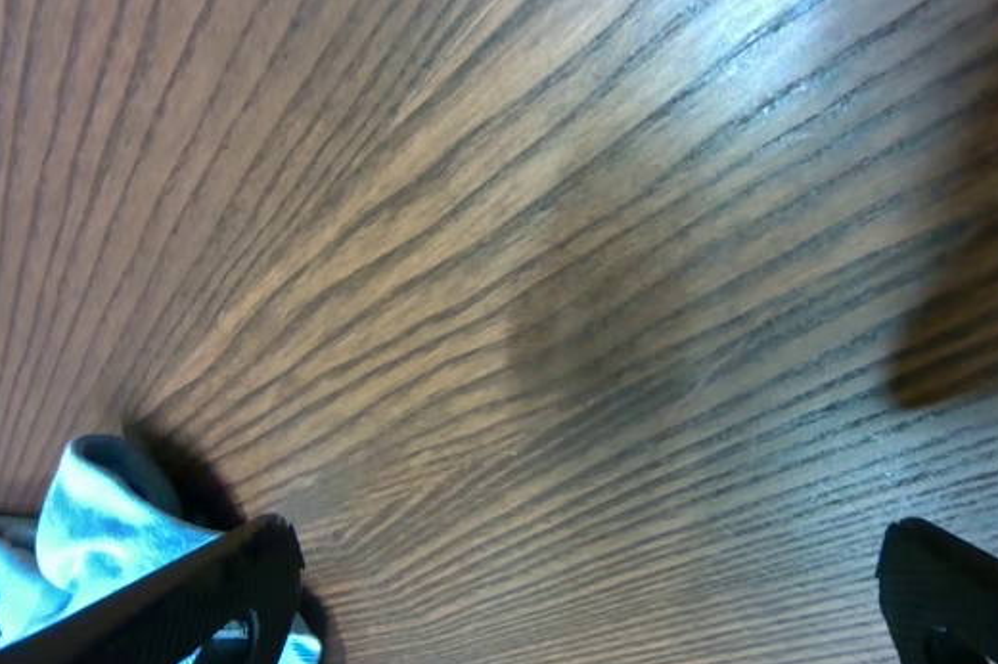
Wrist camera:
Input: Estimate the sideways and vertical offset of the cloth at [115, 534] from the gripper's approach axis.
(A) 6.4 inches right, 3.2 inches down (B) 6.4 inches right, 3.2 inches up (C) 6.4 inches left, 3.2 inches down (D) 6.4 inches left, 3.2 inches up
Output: C
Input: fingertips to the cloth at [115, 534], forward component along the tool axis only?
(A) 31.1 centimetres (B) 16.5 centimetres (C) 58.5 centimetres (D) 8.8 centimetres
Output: D
